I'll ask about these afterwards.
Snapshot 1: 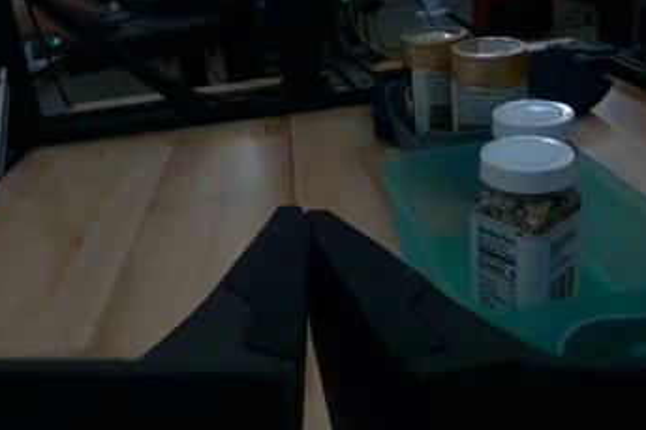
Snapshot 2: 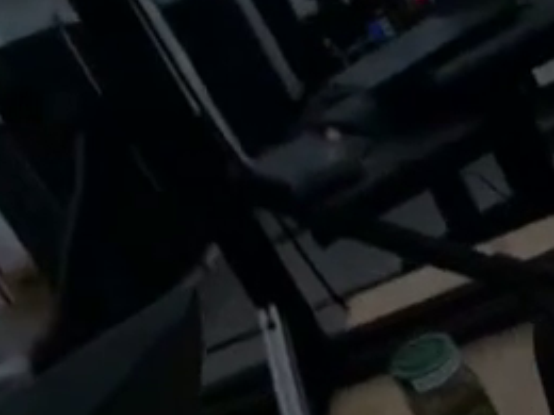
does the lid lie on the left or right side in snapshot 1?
right

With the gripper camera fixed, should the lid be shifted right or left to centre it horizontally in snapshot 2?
left

